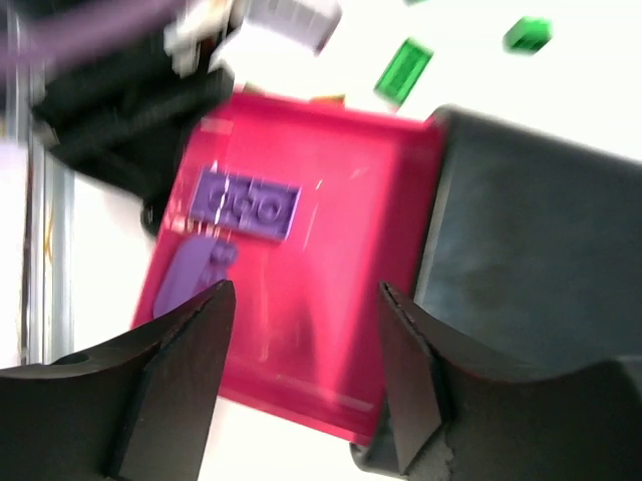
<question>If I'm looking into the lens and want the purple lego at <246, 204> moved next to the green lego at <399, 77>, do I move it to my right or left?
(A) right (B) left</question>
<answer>(B) left</answer>
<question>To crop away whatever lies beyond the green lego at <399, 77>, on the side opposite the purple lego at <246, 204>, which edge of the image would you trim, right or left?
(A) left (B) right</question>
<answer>(B) right</answer>
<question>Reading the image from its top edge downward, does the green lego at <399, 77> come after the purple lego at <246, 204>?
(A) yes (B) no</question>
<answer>(B) no</answer>
